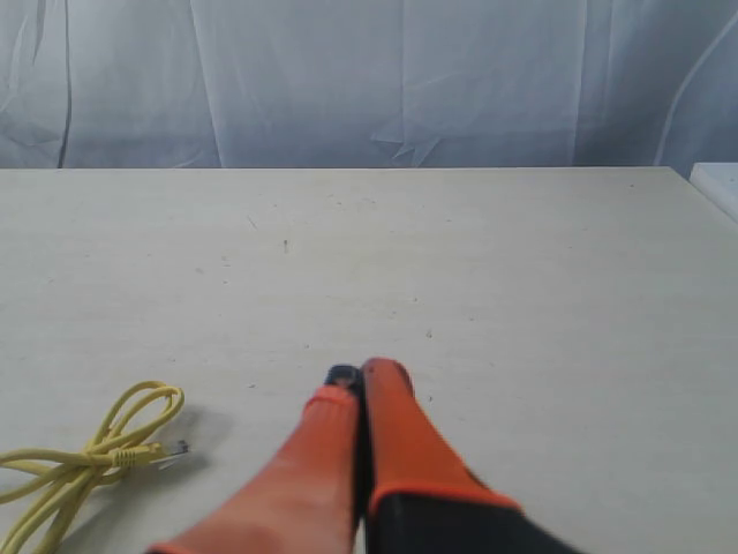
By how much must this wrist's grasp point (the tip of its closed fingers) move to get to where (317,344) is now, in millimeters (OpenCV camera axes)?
(-35, 34, 290)

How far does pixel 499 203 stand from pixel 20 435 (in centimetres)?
46.0

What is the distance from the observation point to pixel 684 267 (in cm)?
49.2

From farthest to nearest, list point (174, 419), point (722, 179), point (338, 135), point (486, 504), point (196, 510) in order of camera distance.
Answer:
point (338, 135) → point (722, 179) → point (174, 419) → point (196, 510) → point (486, 504)

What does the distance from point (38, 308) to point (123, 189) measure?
21.5 cm

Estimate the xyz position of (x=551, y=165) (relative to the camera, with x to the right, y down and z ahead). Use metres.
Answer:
(0.244, -0.117, 0.754)

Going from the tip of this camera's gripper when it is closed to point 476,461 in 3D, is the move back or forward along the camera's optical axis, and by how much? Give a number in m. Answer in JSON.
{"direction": "forward", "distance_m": 0.205}

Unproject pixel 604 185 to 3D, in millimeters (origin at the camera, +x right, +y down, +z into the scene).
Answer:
(264, -76, 634)

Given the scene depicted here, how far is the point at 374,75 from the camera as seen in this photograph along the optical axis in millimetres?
701

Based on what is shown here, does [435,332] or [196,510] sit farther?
[435,332]

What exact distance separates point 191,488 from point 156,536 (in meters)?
0.029

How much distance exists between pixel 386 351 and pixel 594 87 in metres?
0.478

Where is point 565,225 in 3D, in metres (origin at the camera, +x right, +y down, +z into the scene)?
(0.194, -0.028, 0.556)

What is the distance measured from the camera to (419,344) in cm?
40.9

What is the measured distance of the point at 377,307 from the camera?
44.6 centimetres

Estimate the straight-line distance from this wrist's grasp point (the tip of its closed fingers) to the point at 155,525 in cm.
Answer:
23.1

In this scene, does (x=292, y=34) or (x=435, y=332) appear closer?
(x=435, y=332)

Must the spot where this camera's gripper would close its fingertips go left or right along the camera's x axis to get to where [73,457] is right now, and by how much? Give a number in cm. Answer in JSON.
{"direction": "left", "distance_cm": 14.8}

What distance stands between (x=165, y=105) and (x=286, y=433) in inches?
21.04

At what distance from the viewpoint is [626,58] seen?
2.224 ft

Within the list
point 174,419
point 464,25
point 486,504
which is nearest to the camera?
point 486,504

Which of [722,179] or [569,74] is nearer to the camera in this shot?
[722,179]

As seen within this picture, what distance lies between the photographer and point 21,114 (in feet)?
2.455

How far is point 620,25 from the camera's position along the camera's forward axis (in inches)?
25.89

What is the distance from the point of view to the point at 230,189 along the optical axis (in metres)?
0.629

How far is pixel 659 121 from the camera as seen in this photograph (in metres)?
0.725
